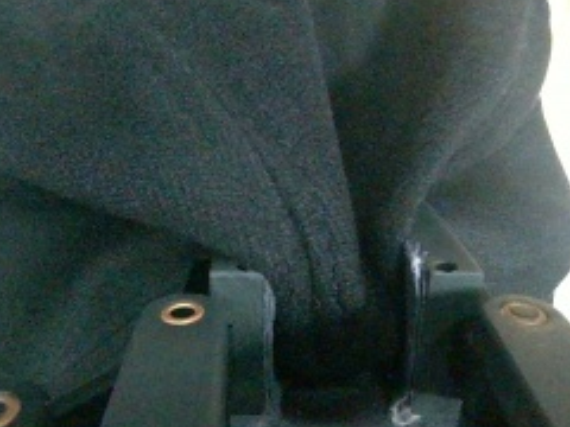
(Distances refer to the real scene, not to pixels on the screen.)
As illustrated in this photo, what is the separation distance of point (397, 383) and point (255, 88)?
0.06 metres

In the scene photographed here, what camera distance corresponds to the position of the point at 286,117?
94mm

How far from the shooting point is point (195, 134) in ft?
0.30

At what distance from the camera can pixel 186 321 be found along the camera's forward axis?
7.3 cm

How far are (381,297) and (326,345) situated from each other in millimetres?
12

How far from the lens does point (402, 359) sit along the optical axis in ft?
0.28

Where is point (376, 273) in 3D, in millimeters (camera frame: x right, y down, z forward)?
(16, 10, 89)

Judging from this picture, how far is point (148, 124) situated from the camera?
0.09 meters

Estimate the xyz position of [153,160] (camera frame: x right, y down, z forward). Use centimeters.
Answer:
(-2.3, -0.9, 9.0)

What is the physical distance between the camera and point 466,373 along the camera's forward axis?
0.08m

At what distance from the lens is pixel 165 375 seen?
0.202 feet

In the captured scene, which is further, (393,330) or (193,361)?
(393,330)

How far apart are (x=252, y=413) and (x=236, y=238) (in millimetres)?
28

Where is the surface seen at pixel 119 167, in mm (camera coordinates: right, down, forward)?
(-29, -8, 90)

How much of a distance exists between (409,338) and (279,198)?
0.101ft

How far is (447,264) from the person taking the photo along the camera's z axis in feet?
0.27

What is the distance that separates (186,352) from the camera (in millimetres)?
66

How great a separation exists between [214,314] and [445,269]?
3.6 cm

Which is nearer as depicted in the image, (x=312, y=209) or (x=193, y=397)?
(x=193, y=397)

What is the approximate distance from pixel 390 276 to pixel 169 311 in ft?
0.12
